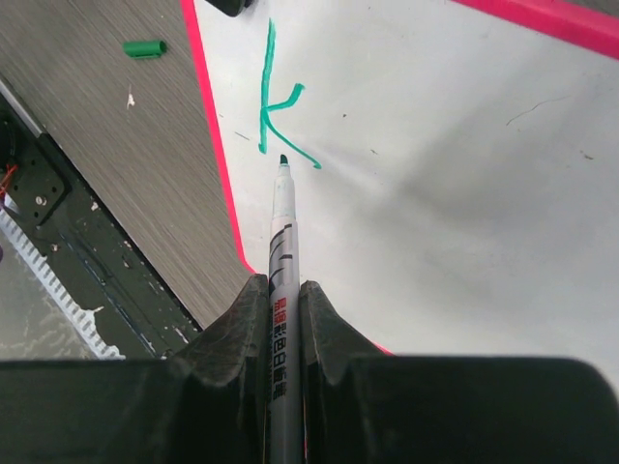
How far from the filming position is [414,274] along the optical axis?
0.219 metres

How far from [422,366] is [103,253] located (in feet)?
1.513

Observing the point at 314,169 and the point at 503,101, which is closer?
the point at 503,101

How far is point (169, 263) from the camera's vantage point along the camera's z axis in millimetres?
413

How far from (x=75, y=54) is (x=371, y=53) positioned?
0.405m

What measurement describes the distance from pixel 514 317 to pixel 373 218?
82 mm

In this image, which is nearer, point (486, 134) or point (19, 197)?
point (486, 134)

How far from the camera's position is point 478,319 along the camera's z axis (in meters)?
0.221

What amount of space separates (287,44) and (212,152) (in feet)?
0.837

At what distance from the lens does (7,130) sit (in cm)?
42.9

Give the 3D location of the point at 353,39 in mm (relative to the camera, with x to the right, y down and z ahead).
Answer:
(13, -59, 128)

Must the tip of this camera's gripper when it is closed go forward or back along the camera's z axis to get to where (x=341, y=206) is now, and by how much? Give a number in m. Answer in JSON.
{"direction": "forward", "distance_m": 0.058}

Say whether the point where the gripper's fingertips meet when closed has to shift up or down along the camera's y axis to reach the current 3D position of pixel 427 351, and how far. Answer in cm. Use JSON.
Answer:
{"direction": "down", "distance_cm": 6.3}

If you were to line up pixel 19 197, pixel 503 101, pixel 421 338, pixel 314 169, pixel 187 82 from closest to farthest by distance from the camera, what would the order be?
pixel 503 101, pixel 314 169, pixel 421 338, pixel 187 82, pixel 19 197

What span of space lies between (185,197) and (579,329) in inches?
12.95

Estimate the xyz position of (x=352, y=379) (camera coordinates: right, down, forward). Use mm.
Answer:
(4, 14, 39)

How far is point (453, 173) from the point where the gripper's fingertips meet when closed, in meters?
0.072

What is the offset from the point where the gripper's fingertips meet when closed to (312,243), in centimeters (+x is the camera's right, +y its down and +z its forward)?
(1.0, -1.3, 10.2)

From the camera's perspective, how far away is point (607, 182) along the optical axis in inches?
4.77

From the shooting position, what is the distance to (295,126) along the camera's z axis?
0.578 feet

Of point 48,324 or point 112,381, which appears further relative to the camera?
point 48,324

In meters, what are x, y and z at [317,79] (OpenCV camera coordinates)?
(0.003, -0.054, 0.149)

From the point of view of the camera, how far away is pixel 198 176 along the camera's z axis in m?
0.392

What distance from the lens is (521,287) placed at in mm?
181

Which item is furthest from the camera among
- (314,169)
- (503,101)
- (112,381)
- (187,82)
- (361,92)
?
(187,82)

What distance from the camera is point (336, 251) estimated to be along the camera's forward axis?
0.245 m
